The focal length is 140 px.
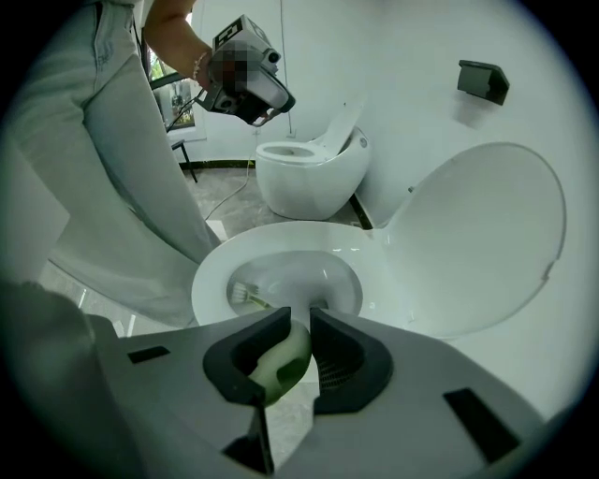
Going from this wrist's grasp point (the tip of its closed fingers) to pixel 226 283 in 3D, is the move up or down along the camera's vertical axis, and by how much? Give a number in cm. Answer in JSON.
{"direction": "down", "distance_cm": 3.9}

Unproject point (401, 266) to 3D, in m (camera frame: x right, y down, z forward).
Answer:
(0.266, 0.070, 0.324)

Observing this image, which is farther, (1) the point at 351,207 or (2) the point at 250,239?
(1) the point at 351,207

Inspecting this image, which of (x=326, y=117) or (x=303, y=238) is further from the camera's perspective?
(x=326, y=117)

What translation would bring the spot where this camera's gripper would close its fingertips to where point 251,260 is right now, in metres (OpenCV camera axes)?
(-0.106, -0.005, 0.205)

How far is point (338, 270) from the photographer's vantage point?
36.5cm

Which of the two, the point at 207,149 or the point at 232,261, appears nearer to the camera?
the point at 232,261

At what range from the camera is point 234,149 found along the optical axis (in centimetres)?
121.0

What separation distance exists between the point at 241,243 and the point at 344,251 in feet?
0.837

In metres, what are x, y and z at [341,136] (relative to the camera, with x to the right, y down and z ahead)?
(0.204, -0.525, 0.613)

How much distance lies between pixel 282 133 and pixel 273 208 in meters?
0.837

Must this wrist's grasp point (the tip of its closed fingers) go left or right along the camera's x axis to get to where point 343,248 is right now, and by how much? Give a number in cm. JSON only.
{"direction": "right", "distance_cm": 11.6}

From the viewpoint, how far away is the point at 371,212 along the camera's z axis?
965 mm

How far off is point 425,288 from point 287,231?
358mm

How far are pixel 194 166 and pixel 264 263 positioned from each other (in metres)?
1.660

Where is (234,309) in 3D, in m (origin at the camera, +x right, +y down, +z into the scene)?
(-0.133, 0.140, 0.254)

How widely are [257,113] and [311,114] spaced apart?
1300mm

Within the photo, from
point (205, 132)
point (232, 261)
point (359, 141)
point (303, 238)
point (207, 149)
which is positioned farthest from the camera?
point (207, 149)

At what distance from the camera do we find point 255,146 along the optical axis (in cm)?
122.5

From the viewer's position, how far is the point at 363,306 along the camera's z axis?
290 millimetres

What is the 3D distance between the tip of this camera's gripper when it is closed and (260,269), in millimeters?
244

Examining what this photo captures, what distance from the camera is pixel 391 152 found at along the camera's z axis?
2.307 ft

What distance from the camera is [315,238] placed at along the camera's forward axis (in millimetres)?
361

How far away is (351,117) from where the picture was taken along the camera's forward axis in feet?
1.782

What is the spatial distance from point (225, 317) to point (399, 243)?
0.446 m

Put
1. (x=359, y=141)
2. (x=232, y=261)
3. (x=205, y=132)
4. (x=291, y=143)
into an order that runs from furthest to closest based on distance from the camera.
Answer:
1. (x=205, y=132)
2. (x=291, y=143)
3. (x=359, y=141)
4. (x=232, y=261)

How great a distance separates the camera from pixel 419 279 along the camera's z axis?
0.274 metres
